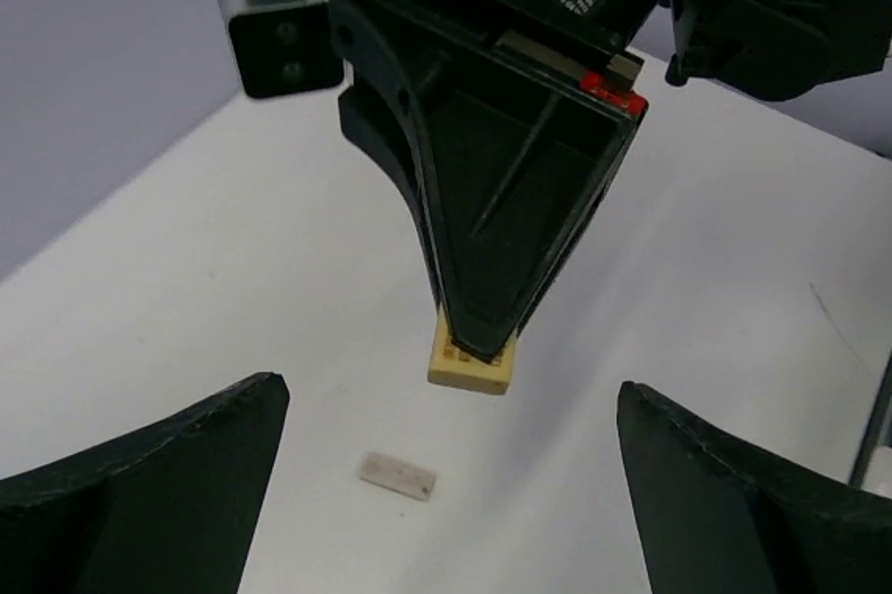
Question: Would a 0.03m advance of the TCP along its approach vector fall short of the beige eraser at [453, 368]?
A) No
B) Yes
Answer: A

